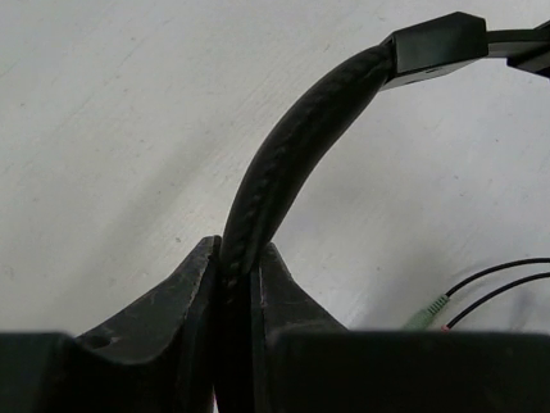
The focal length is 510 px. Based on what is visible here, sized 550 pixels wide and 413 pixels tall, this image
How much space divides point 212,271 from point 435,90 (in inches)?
9.16

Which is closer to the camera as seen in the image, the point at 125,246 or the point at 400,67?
the point at 400,67

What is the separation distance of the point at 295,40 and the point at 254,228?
21.0 cm

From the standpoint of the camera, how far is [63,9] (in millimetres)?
287

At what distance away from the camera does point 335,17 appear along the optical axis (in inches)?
11.96

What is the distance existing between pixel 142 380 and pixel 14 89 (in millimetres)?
274

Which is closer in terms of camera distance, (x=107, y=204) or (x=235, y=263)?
(x=235, y=263)

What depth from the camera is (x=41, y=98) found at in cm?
27.7

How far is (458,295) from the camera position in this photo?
0.925 ft

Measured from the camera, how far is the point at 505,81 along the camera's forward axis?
0.31 meters

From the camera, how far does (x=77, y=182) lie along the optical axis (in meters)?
0.27

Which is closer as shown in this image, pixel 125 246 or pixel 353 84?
pixel 353 84

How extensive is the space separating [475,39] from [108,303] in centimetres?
21.5

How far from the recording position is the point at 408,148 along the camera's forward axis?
29.4 centimetres

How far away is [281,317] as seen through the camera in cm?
8.5

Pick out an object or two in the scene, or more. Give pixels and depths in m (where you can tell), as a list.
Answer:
- reddish plug (445, 327)
- thin headband (292, 146): 0.119 m

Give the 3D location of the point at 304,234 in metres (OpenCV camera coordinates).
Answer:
(0.016, 0.015, 0.279)

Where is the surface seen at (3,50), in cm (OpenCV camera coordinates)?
(-15.6, -8.9, 27.9)
